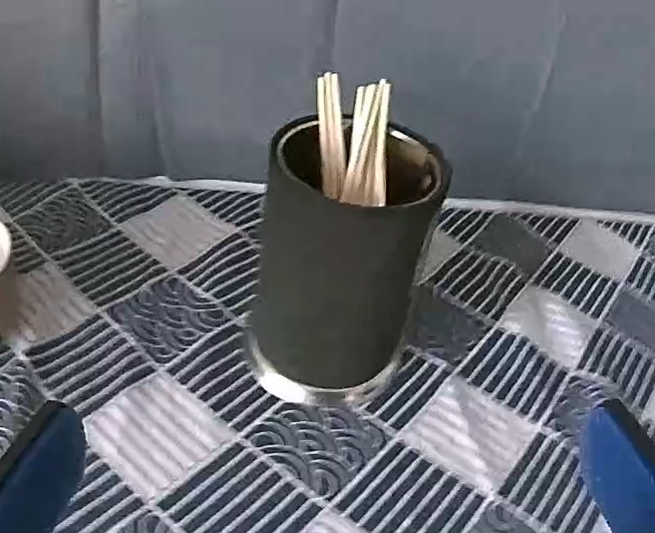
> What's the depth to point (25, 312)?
435 mm.
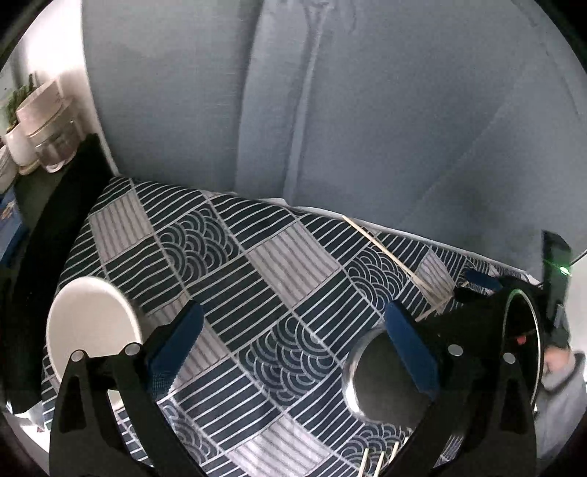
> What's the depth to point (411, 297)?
254 mm.
